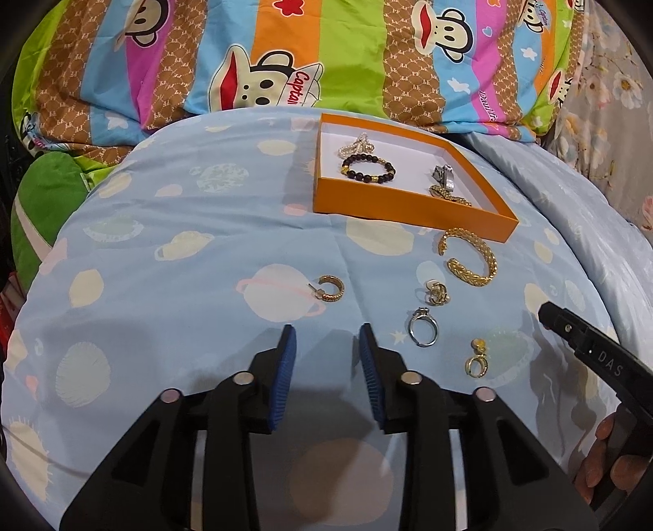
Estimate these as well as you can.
depth margin pixel (332, 74) over pixel (158, 273): 252 millimetres
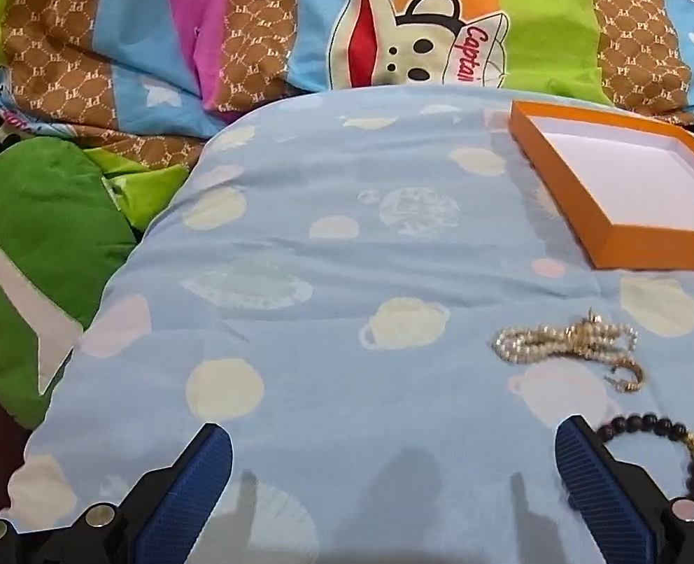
depth margin pixel (250, 11) over pixel (458, 336): 294 millimetres
